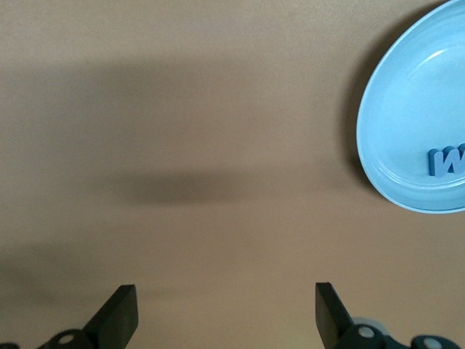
**Along the approach vector, what's the offset from the TCP to the blue plate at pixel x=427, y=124?
[A] 0.071 meters
[B] 0.132 meters**
[B]

**In the photo, does the blue plate appear to the left of the hand?
[A] No
[B] Yes**
[A]

